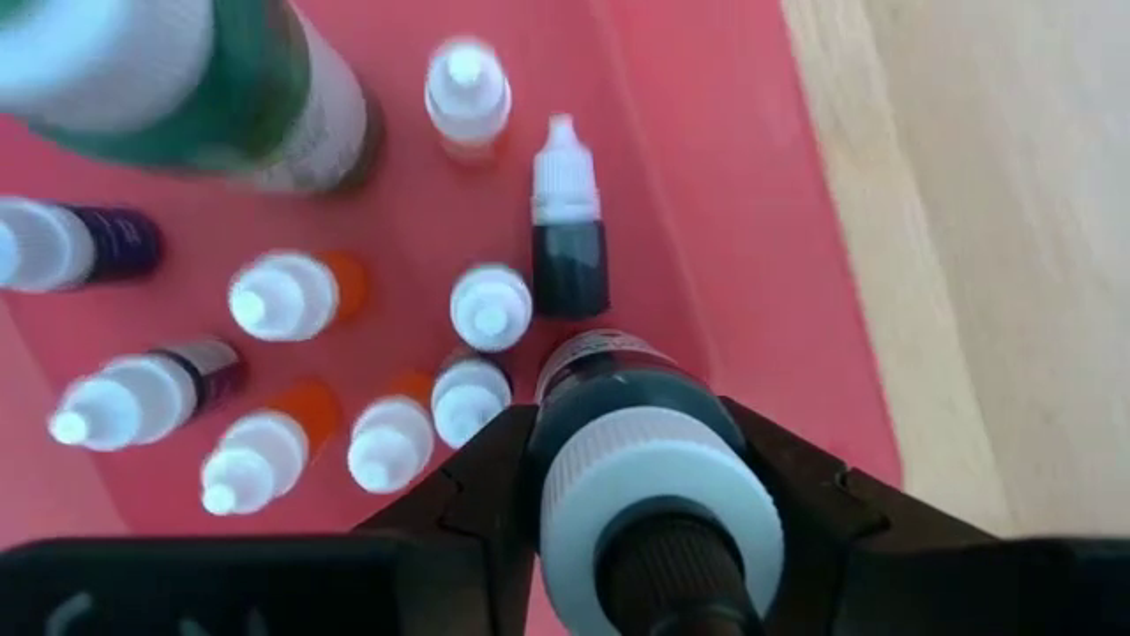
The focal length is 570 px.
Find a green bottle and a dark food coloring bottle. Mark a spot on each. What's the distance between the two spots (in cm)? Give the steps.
Green bottle: pixel (202, 87), depth ≈ 6.7 cm
Dark food coloring bottle: pixel (73, 246), depth ≈ 11.2 cm
Offset across the image ≈ 5.6 cm
Depth offset = 11.2 − 6.7 = 4.5 cm
Total distance = √(offset across the image² + depth offset²) = √(5.6² + 4.5²) = 7.2 cm
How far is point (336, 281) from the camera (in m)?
0.125
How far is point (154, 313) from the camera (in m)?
0.144
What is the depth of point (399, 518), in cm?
6.1
